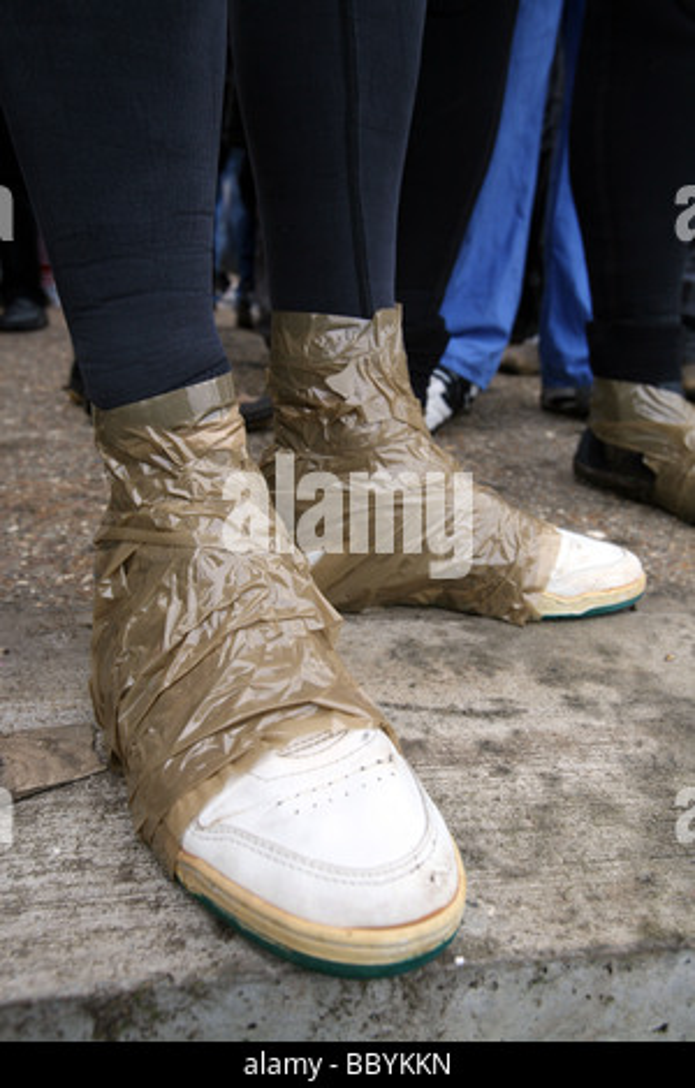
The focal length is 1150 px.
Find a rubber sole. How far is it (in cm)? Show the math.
Location: (318, 936)
Opposite edges: (177, 878), (441, 952)
Apparent span = √((441 - 177)² + (952 - 878)²) = 274 px
Real span ≈ 10.5 cm
Depth = focal length · real span / apparent span = 1150 · 10.5 / 274 = 44.1 cm
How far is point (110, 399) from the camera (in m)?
0.53
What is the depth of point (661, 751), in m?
0.58
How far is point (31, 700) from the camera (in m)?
0.59
